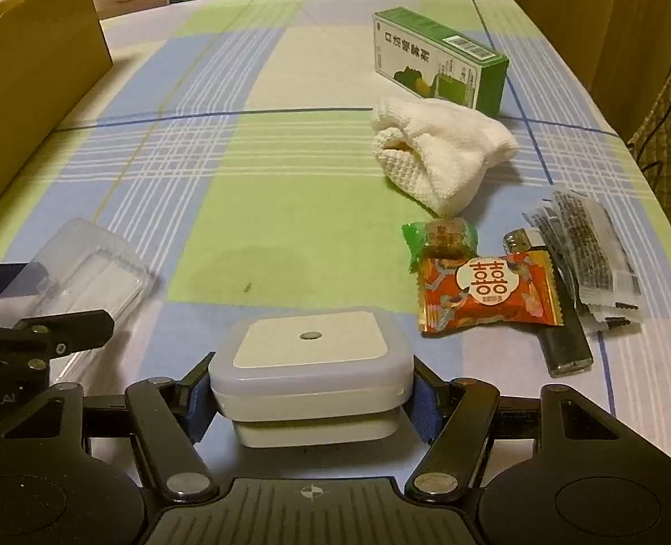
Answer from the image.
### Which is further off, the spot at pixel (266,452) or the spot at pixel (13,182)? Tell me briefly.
The spot at pixel (13,182) is more distant.

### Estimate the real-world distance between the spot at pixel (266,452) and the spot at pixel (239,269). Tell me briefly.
Approximately 9.8 cm.

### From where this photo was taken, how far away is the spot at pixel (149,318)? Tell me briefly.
Its depth is about 20.1 cm.

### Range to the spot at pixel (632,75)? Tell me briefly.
Its depth is about 65.7 cm.

